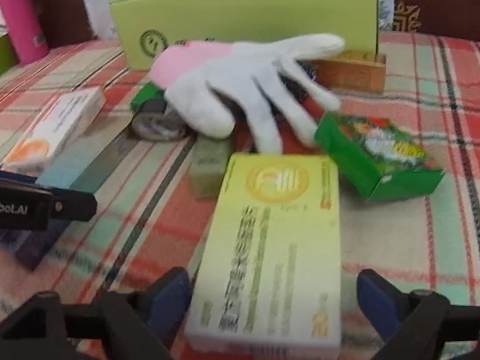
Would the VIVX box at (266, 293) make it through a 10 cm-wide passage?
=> yes
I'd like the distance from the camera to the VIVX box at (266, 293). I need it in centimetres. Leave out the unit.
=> 15.2
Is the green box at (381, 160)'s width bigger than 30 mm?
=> yes
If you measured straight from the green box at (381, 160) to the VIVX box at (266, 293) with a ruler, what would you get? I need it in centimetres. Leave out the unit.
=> 9.7
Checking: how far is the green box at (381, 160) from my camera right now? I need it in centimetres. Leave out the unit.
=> 19.3
